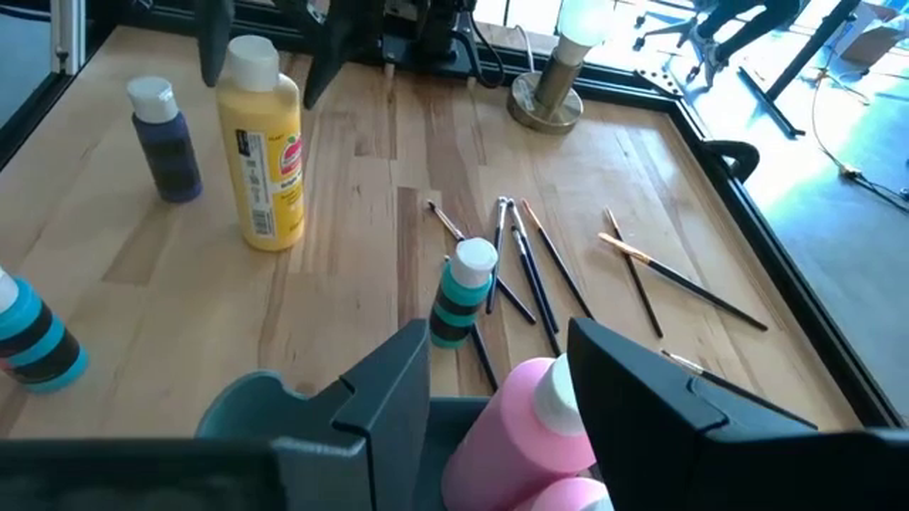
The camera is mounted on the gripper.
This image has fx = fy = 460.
In a y-up frame laid over the photo, is the y component of the offset vector from the pink bottle at (526,449) toward the teal-banded jar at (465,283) negative or positive?
Answer:
positive
Of the teal-banded jar and the yellow bottle at (257,92), how many sit further left in the photo than the yellow bottle at (257,92): one or none?
Answer:
none
If this photo were flipped horizontally, which side of the teal-banded jar would the yellow bottle at (257,92) appear on, right or left?
Answer:
right
